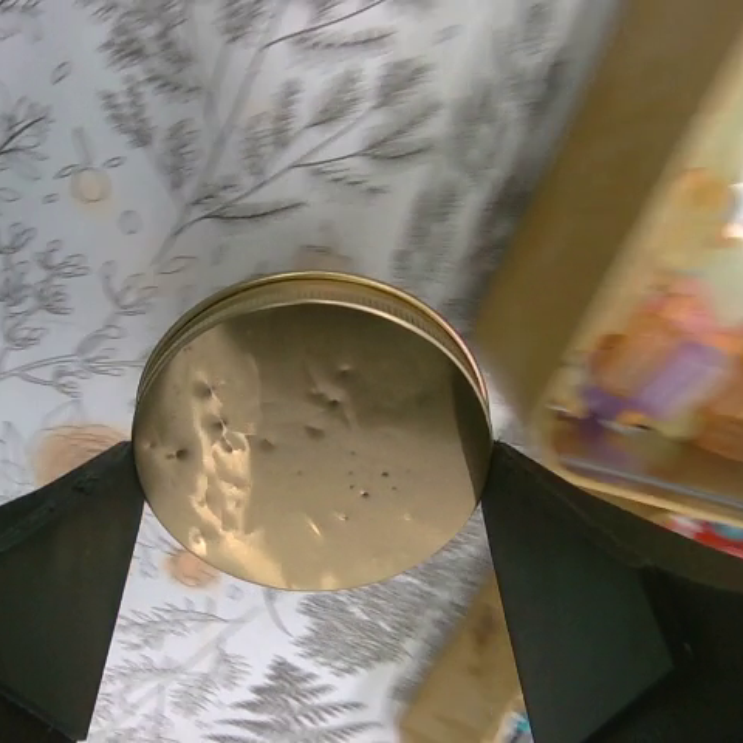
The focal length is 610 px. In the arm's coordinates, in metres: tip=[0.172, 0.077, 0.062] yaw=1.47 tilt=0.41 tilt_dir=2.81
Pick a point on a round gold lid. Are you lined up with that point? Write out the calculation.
Round gold lid: pixel (313, 429)
Where the gripper would land: (313, 456)
Error right in the picture: about -0.001 m
Error up in the picture: about 0.016 m
Picture right, in the arm's axes = (cos(yaw), sin(yaw)) = (cos(1.47), sin(1.47)) = (0.101, 0.995)
Picture up, in the arm's axes = (-sin(yaw), cos(yaw)) = (-0.995, 0.101)
Move = error right * picture right + error up * picture up = -0.001 * (0.101, 0.995) + 0.016 * (-0.995, 0.101) = (-0.016, 0.001) m
Goal = tip + move = (0.172, 0.077) + (-0.016, 0.001) = (0.156, 0.078) m
Distance to move = sqrt((-0.016)^2 + 0.001^2) = 0.016 m
Lined up (within 0.02 m)? 0.016 < 0.02, so yes
